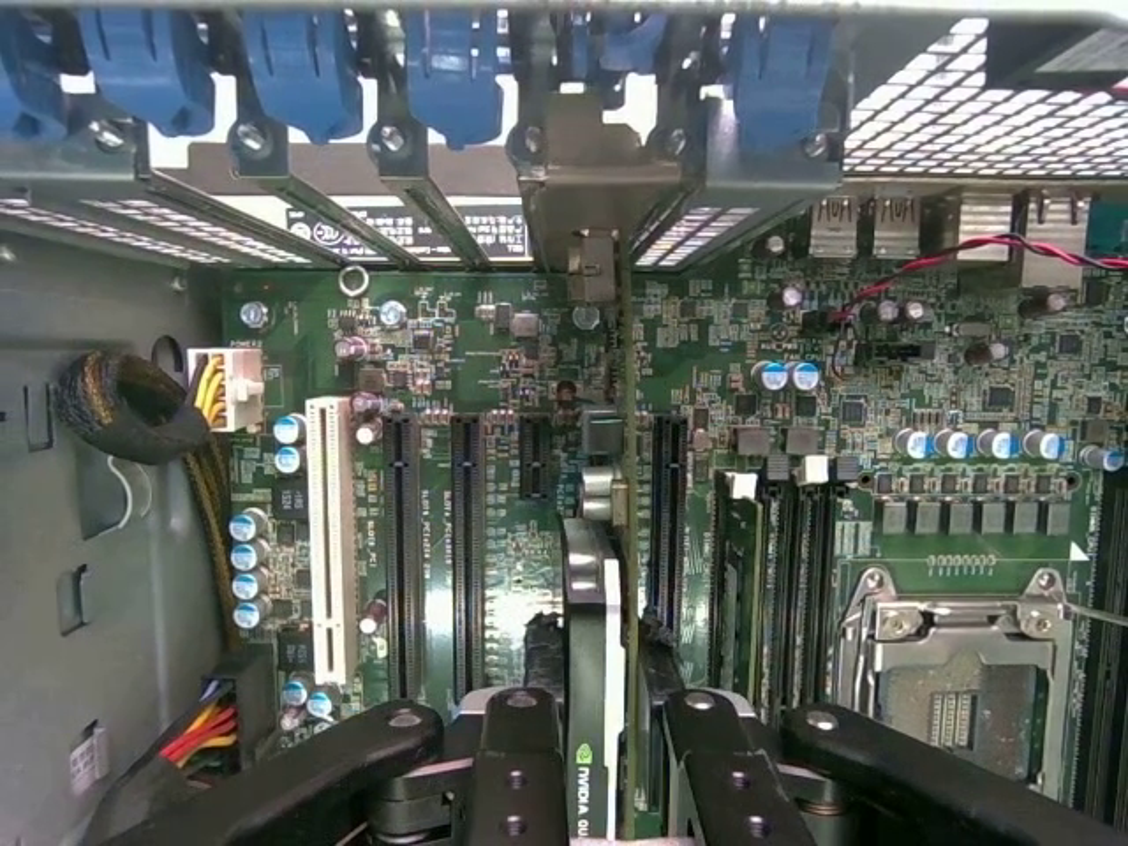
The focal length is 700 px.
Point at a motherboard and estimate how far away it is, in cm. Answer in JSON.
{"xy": [864, 524], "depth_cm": 21.8}
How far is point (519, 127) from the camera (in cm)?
9.9
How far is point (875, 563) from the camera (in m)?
0.219
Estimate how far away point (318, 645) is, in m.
0.206
